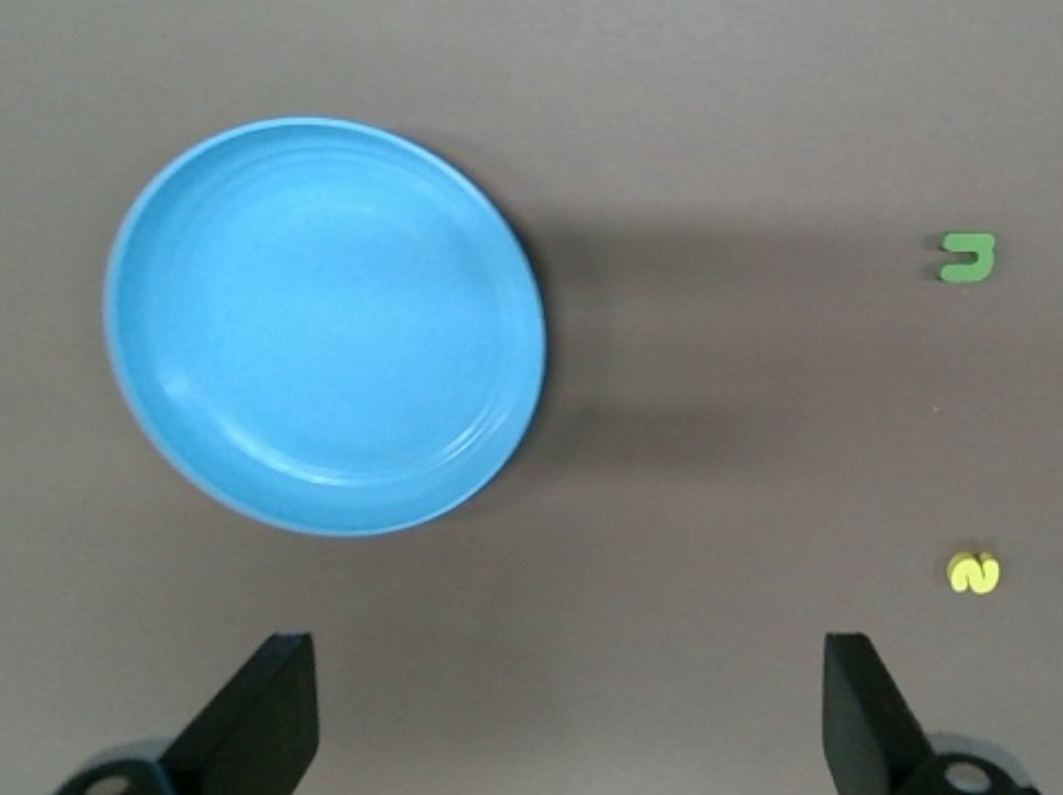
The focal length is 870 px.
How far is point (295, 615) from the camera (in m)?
0.454
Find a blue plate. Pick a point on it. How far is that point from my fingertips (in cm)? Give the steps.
Where the fingertips would meet: pixel (572, 652), depth ~ 16.4 cm
Blue plate: pixel (324, 326), depth ~ 40.7 cm
Ahead = object depth - fingertip depth = 40.7 - 16.4 = 24.3 cm
Right of the fingertips ~ -13.2 cm
Down from the fingertips ~ -6.2 cm
Total distance = sqrt(ahead**2 + right**2 + down**2) = sqrt(24.3**2 + (-13.2)**2 + (-6.2)**2) = 28.3 cm
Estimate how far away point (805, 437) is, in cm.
43.0
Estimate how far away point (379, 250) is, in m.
0.397
